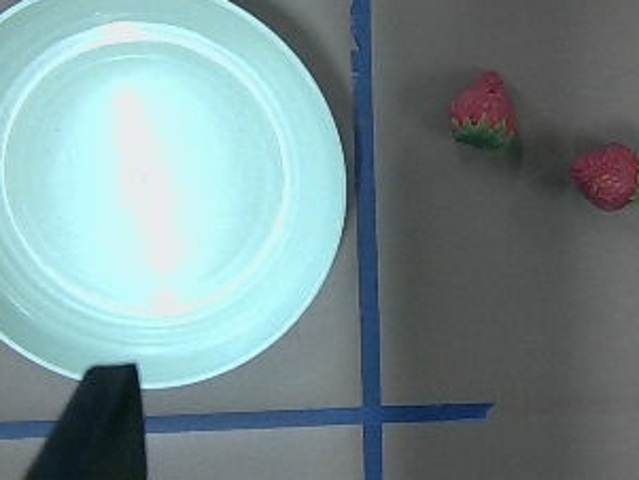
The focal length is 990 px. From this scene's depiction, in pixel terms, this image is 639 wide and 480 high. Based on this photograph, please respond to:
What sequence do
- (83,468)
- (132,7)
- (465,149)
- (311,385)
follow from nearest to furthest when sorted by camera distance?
(83,468) < (132,7) < (465,149) < (311,385)

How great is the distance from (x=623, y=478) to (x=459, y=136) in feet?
0.693

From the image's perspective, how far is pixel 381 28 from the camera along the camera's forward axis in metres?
0.463

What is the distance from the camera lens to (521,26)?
0.461m

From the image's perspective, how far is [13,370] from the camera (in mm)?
522

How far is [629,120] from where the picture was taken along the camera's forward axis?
1.552 ft

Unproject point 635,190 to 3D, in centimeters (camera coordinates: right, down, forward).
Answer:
(14.7, -2.3, 45.6)

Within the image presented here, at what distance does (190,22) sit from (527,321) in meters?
0.224

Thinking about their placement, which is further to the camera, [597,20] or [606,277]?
[606,277]

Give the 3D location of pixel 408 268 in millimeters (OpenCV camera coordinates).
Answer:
(45, 14, 499)

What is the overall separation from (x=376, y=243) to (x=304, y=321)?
0.055m

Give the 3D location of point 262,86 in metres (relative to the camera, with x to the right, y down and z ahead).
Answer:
(-0.027, -0.072, 0.463)

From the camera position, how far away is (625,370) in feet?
1.681

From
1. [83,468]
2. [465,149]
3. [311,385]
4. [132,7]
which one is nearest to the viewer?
[83,468]

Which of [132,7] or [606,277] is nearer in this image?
[132,7]

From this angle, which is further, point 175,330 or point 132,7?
point 175,330

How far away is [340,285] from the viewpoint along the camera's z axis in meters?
0.503

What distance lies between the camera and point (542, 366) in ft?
1.683

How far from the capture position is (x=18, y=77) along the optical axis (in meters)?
0.466

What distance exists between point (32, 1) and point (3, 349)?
18.1cm

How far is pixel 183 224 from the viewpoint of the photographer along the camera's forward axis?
0.489 metres

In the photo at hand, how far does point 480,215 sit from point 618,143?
7.5cm

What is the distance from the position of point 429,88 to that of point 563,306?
132 mm
